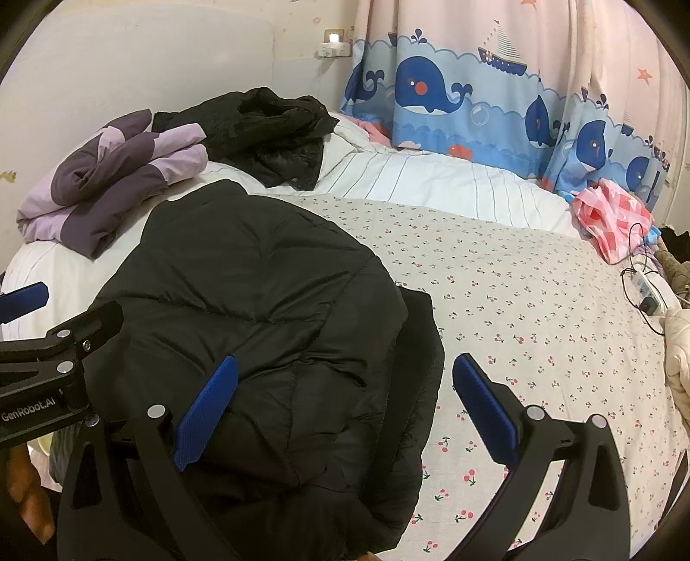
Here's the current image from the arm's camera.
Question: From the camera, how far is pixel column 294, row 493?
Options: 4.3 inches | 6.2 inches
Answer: 4.3 inches

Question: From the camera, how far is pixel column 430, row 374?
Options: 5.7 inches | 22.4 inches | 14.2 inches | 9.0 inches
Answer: 9.0 inches

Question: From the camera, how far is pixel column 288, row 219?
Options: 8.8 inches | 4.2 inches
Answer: 8.8 inches

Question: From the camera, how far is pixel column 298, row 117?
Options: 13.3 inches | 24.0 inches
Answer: 24.0 inches

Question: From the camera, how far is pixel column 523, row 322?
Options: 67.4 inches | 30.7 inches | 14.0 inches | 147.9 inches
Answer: 14.0 inches

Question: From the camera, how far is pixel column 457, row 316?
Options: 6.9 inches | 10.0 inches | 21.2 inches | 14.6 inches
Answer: 14.6 inches

